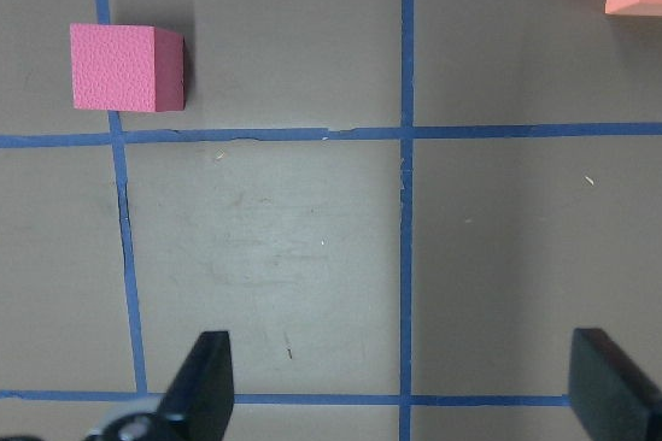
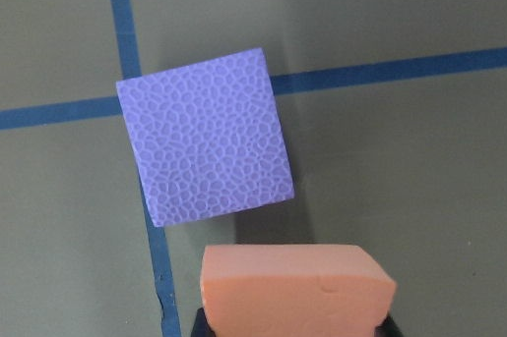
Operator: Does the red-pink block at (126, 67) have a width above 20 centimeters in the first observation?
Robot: No.
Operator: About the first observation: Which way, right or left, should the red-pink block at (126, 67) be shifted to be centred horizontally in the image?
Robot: Right.
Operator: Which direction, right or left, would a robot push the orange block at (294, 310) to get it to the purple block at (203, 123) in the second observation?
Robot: Left.
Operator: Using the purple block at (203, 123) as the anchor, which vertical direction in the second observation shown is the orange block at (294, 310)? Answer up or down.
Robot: Down.
